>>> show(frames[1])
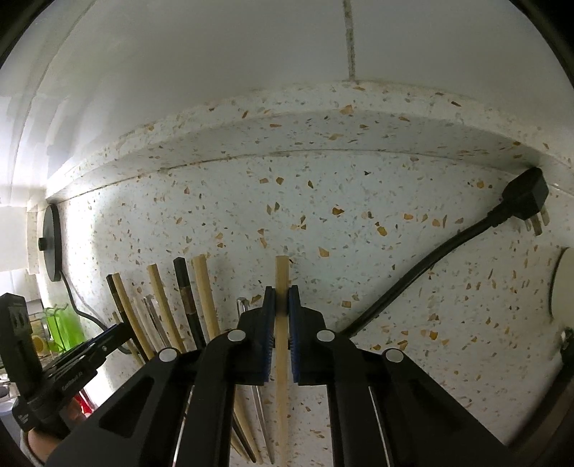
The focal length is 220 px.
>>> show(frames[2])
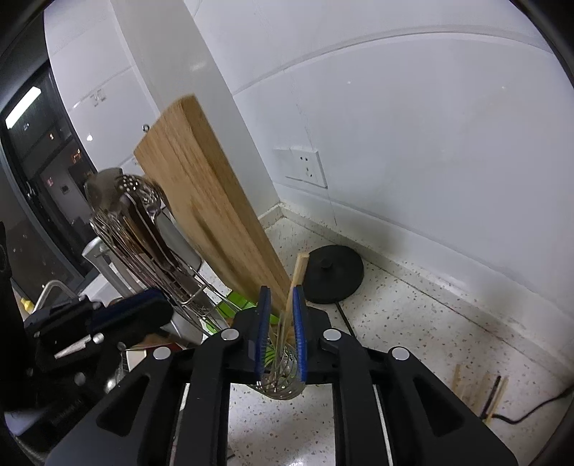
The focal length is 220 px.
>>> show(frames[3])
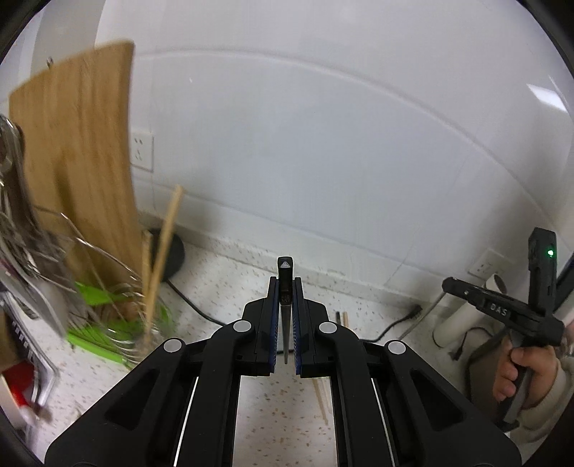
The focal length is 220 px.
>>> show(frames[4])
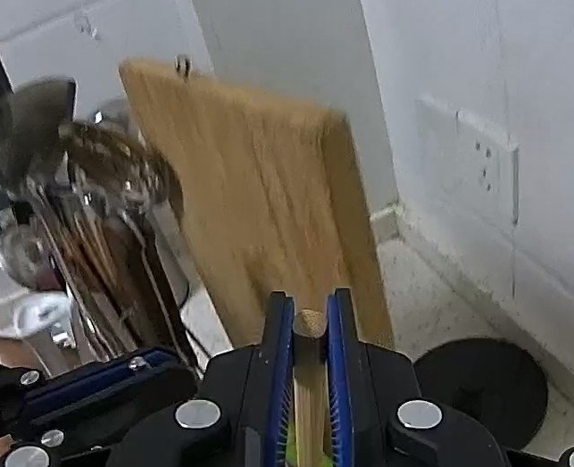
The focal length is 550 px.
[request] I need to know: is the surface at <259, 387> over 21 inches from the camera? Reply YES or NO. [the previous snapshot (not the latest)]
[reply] NO
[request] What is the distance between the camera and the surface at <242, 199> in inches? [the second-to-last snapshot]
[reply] 16.6 inches
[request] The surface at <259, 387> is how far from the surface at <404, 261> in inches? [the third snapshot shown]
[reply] 15.2 inches
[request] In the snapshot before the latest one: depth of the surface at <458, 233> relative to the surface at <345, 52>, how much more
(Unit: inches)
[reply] 5.1 inches
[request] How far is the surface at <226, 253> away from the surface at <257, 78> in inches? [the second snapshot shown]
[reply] 14.7 inches
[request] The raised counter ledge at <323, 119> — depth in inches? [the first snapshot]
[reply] 3.3 inches
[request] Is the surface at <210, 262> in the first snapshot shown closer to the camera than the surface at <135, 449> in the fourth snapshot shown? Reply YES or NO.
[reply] NO
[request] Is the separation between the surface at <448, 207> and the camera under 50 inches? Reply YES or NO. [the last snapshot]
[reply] YES
